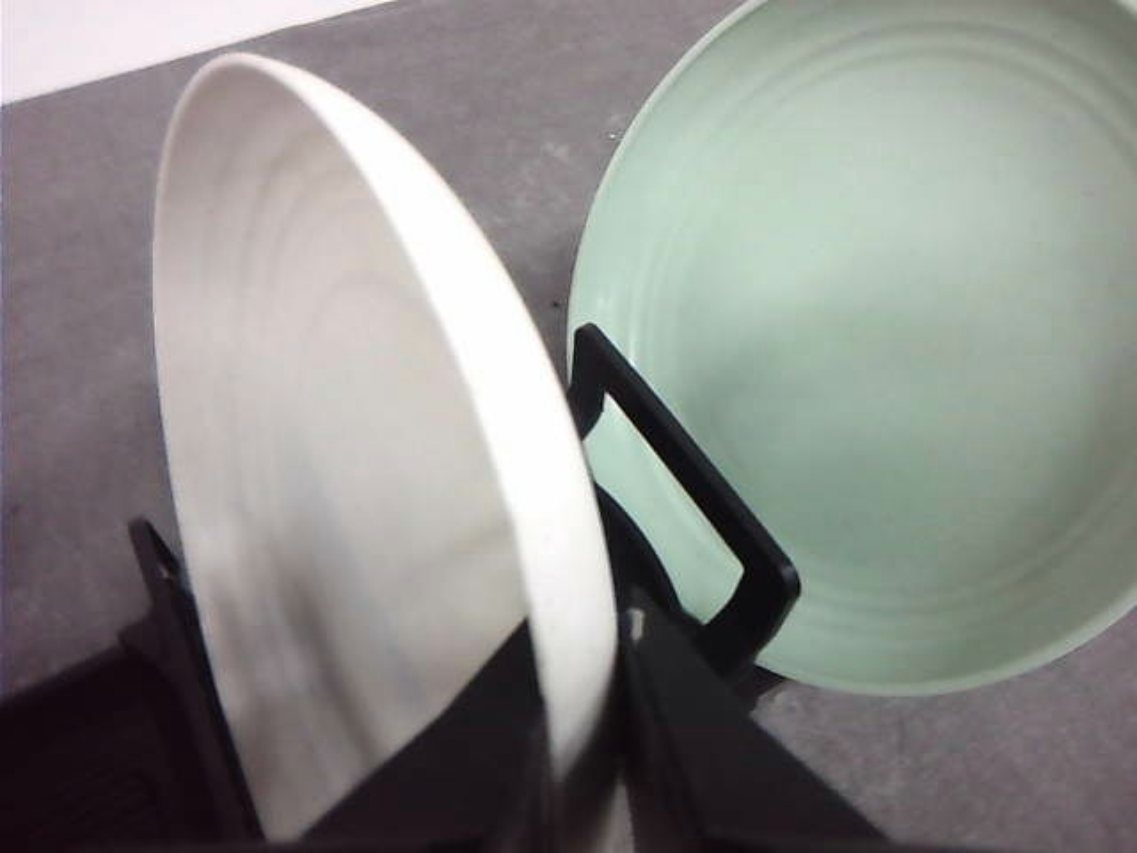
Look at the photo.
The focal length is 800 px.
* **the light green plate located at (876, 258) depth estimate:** 24.5 centimetres
